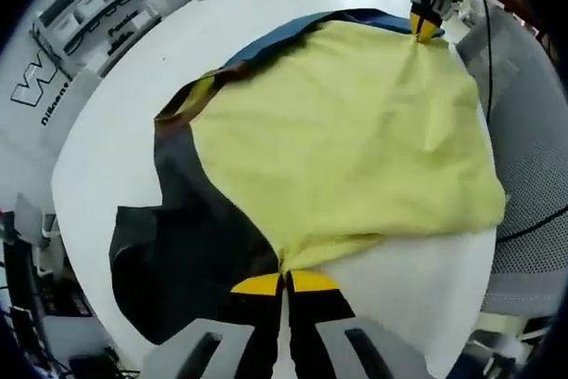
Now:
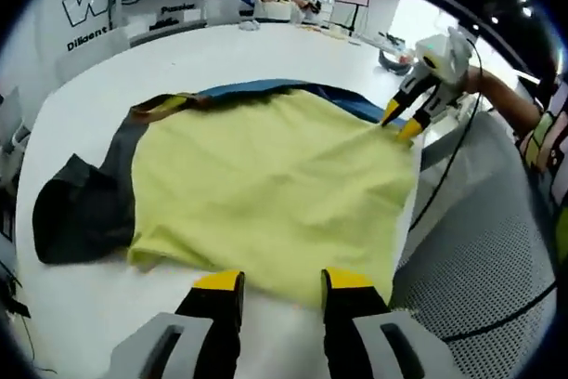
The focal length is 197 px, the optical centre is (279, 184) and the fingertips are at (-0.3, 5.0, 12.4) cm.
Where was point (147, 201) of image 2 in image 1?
[263, 206]
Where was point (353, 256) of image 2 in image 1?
[469, 169]
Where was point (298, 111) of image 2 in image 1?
[341, 42]
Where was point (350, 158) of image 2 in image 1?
[417, 74]
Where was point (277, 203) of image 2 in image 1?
[393, 144]
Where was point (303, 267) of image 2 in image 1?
[448, 195]
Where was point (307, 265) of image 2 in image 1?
[448, 191]
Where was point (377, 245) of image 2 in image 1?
[477, 151]
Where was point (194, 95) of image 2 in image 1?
[222, 68]
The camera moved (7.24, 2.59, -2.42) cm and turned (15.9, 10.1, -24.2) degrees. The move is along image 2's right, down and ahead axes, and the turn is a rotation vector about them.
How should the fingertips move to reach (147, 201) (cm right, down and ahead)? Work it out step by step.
Match in image 1: (263, 206)
Lens distortion: too large to triangulate
Estimated depth ~ 15.2 cm
Right of the camera ~ -12.3 cm
Down from the camera ~ 1.5 cm
Offset = (right, down, depth) - fingertips = (-12.3, 1.5, 15.2) - (-0.3, 5.0, 12.4) = (-12.0, -3.5, 2.8) cm
If I closed now, would that point be between the fingertips? no
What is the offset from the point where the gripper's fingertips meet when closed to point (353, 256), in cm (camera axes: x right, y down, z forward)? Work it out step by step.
Match in image 1: (469, 169)
Lens distortion: too large to triangulate
Estimated depth ~ 16.0 cm
Right of the camera ~ 6.6 cm
Down from the camera ~ 6.5 cm
Offset = (right, down, depth) - fingertips = (6.6, 6.5, 16.0) - (-0.3, 5.0, 12.4) = (6.9, 1.5, 3.6) cm
If I closed now, would that point be between the fingertips? no
